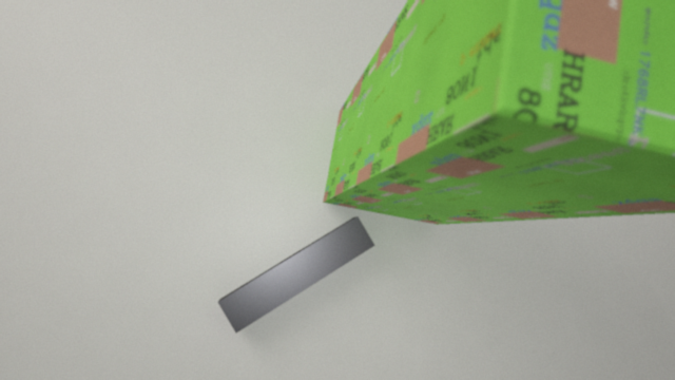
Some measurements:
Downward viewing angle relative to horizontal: 79 deg
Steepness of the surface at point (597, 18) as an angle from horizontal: 0 deg
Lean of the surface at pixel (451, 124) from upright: 0 deg
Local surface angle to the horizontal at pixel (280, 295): 0 deg
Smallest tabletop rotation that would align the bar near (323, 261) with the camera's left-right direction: 31 deg
